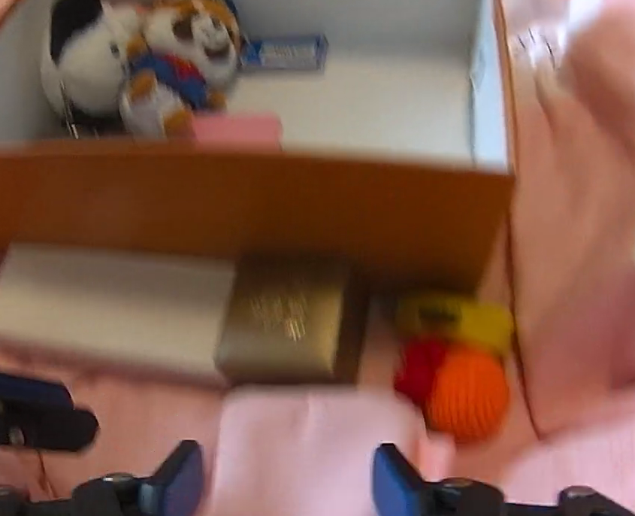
the spot at (x=473, y=505) depth (centimetres): 8.7
lens-to-spot at (x=84, y=186) distance (centimetres): 24.9
deeper object, the spot at (x=581, y=414) vs the spot at (x=629, y=128): spot at (x=629, y=128)
the spot at (x=185, y=88) camera range (centimetres): 34.4
the spot at (x=18, y=93) distance to camera (centimetres): 32.6
depth of the spot at (x=191, y=22) (centimetres): 34.6
Euclidean distance the spot at (x=18, y=93) to the spot at (x=191, y=22) (centimetres): 12.4
